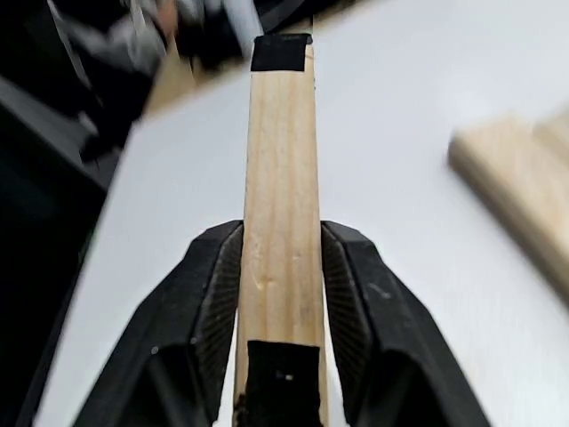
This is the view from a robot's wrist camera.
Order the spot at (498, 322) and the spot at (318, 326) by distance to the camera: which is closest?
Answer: the spot at (318, 326)
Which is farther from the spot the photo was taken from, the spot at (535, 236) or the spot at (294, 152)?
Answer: the spot at (535, 236)
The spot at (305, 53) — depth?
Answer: approx. 12.3 centimetres
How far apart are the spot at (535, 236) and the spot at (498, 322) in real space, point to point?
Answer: approx. 5.2 centimetres
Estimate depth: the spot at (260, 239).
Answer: approx. 9.5 centimetres
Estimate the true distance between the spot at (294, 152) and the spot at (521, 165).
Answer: approx. 16.0 centimetres
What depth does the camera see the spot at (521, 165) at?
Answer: approx. 17.1 centimetres
